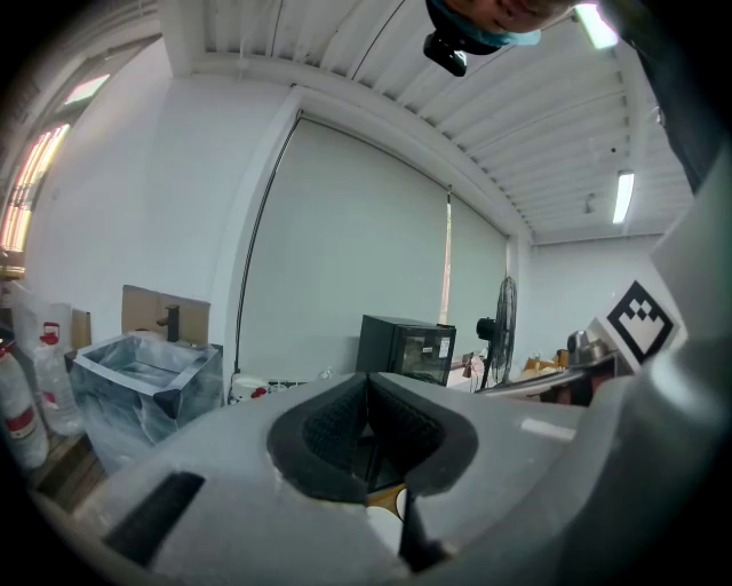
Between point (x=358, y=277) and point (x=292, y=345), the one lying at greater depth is point (x=358, y=277).
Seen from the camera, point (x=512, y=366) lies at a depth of 2.33 m.
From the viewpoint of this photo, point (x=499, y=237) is 2.51 m away.
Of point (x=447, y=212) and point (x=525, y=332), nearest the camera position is point (x=447, y=212).
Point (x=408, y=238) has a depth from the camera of 1.54 m.
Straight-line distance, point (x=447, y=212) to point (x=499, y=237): 1.51 m.
